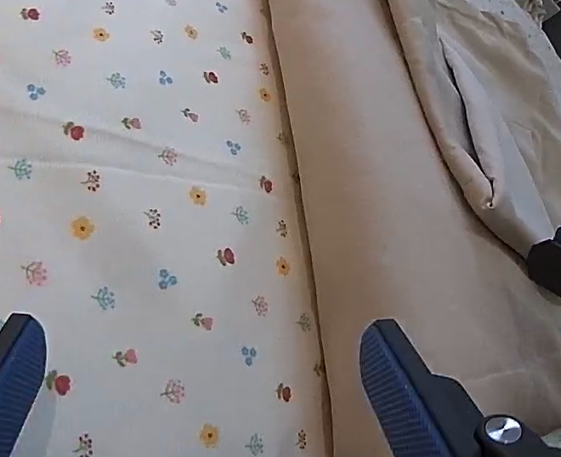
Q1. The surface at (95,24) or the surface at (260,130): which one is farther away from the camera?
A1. surface at (260,130)

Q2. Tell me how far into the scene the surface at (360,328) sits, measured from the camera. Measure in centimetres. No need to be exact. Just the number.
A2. 19

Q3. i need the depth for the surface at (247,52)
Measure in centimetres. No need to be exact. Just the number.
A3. 24

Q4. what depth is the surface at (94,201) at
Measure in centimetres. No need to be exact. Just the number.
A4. 16

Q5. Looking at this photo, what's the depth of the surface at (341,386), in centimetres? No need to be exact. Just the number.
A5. 19

